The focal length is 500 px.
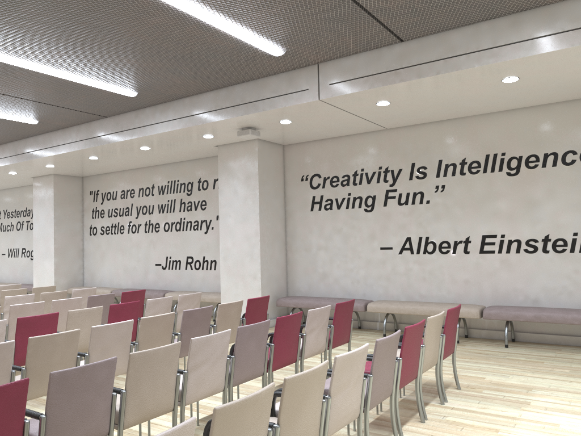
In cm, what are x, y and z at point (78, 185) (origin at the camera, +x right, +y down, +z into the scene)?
(-578, -89, 1372)

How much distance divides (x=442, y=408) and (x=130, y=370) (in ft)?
9.57

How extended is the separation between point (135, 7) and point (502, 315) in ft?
20.2

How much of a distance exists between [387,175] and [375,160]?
0.37 m

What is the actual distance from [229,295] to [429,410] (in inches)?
221

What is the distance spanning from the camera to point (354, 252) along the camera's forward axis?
360 inches

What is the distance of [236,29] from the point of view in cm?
563

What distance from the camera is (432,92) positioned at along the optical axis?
262 inches

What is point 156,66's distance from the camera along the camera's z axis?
6823 millimetres

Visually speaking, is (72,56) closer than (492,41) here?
No

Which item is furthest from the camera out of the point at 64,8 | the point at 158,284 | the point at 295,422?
the point at 158,284

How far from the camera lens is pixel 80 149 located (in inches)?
390

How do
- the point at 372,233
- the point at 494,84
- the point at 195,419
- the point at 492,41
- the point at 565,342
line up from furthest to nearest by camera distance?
the point at 372,233 → the point at 565,342 → the point at 494,84 → the point at 492,41 → the point at 195,419

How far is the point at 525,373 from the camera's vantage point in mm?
5763

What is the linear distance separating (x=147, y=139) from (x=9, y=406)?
7034 millimetres

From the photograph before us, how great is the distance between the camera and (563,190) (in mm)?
7296

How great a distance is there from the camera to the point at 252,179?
30.9 ft

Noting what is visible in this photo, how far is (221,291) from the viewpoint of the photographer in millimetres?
9799

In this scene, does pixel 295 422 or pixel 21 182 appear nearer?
pixel 295 422

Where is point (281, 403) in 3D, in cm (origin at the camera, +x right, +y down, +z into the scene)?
(-5, 96, 260)

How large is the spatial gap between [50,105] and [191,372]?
259 inches

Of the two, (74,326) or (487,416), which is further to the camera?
(74,326)

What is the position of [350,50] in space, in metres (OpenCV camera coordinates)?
(0.77, -2.14, 6.42)
